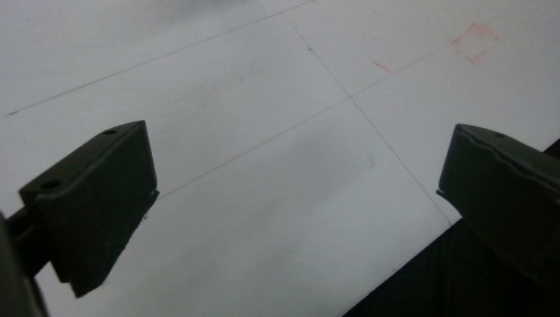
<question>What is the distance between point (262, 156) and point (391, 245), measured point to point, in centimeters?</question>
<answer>I get 9.5 centimeters.</answer>
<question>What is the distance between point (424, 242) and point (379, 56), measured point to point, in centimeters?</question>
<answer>I get 14.2 centimeters.</answer>
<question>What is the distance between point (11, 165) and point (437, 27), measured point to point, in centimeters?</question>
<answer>I get 32.3 centimeters.</answer>
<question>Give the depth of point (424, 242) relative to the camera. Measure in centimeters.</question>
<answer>Approximately 17.4 centimeters.</answer>
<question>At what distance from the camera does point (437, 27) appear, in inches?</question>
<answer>It's 9.7 inches away.</answer>
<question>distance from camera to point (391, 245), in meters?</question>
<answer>Looks like 0.171 meters.</answer>
